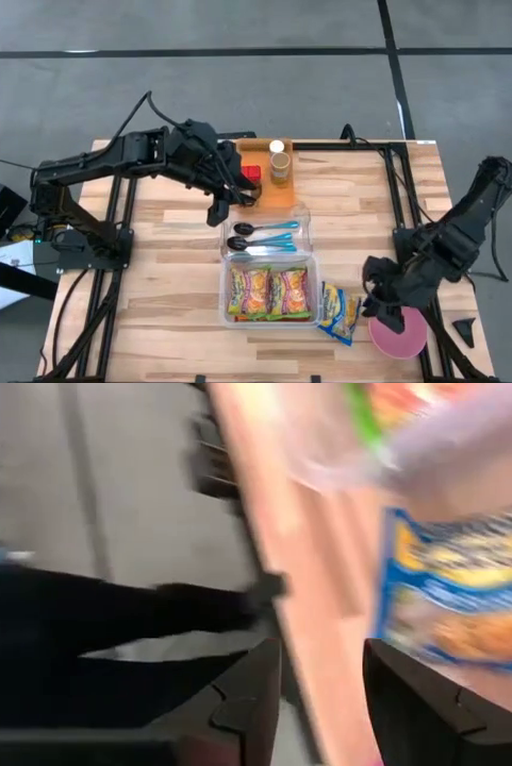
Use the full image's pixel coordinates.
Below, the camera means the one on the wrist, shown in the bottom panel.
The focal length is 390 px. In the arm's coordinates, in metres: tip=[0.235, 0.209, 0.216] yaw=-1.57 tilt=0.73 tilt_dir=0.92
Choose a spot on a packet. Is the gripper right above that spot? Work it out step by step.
Packet: at (487, 586)
Going straight down, the gripper lands at: (461, 627)
Error right in the image ~ 0.017 m
Error up in the image ~ 0.027 m
Image right, in the arm's axes = (cos(yaw), sin(yaw)) = (cos(-1.57), sin(-1.57)) = (0.001, -1.000)
Image up, in the arm's axes = (-sin(yaw), cos(yaw)) = (1.000, 0.001)
Move = error right * image right + error up * image up = 0.017 * (0.001, -1.000) + 0.027 * (1.000, 0.001) = (0.027, -0.017) m
New position = tip + move = (0.235, 0.209) + (0.027, -0.017) = (0.262, 0.192) m
Length of the move = sqrt(0.027**2 + (-0.017)**2) = 0.032 m
Lined up (within 0.02 m)? 0.032 >= 0.02, so no
